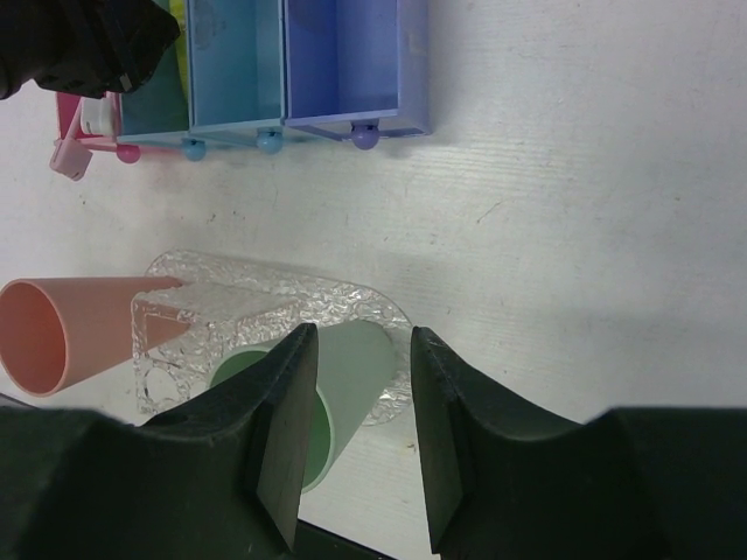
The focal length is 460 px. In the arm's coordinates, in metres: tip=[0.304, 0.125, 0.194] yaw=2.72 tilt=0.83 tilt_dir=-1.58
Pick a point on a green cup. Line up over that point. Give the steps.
Green cup: at (356, 350)
Going straight down, the gripper lands at: (475, 273)
Gap right in the picture ≈ -0.063 m
Gap up in the picture ≈ -0.046 m
Picture right, in the arm's axes = (cos(yaw), sin(yaw)) = (cos(2.72), sin(2.72)) = (-0.912, 0.409)
Picture up, in the arm's axes = (-sin(yaw), cos(yaw)) = (-0.409, -0.912)
Move = gap right × picture right + gap up × picture up = -0.063 × (-0.912, 0.409) + (-0.046) × (-0.409, -0.912) = (0.076, 0.016) m
New position = tip + move = (0.304, 0.125) + (0.076, 0.016) = (0.380, 0.141) m
Distance to move = √(0.076² + 0.016²) = 0.078 m
Lined up already (within 0.02 m)? 0.078 ≥ 0.02, so no
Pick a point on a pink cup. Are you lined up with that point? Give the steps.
Pink cup: at (65, 327)
Going straight down, the gripper lands at: (475, 273)
Gap right in the picture ≈ -0.253 m
Gap up in the picture ≈ -0.035 m
Picture right, in the arm's axes = (cos(yaw), sin(yaw)) = (cos(2.72), sin(2.72)) = (-0.912, 0.409)
Picture up, in the arm's axes = (-sin(yaw), cos(yaw)) = (-0.409, -0.912)
Move = gap right × picture right + gap up × picture up = -0.253 × (-0.912, 0.409) + (-0.035) × (-0.409, -0.912) = (0.245, -0.072) m
New position = tip + move = (0.304, 0.125) + (0.245, -0.072) = (0.549, 0.053) m
Distance to move = √(0.245² + (-0.072)²) = 0.255 m
Lined up (within 0.02 m)? 0.255 ≥ 0.02, so no
